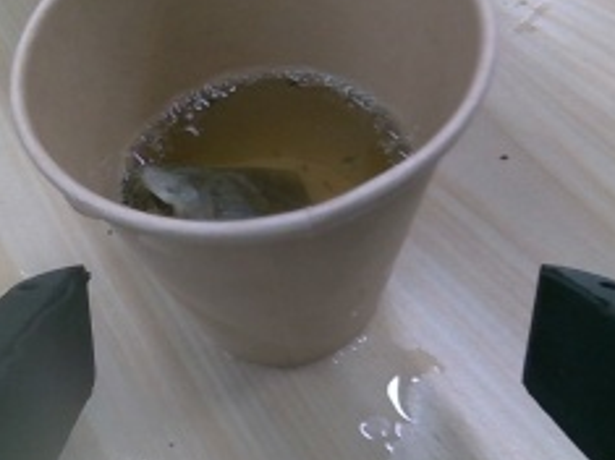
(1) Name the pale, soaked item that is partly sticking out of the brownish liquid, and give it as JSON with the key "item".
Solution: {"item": "tea bag"}
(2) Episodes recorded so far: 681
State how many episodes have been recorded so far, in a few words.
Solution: 681 episodes
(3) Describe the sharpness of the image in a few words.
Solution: Slightly blurry and grainy
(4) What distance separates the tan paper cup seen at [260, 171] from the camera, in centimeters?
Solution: 12.4 cm
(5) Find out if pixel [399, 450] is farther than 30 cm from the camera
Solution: no
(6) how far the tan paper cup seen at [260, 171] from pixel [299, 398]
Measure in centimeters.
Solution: 5.7 cm
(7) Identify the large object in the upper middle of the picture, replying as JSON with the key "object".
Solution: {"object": "paper cup"}
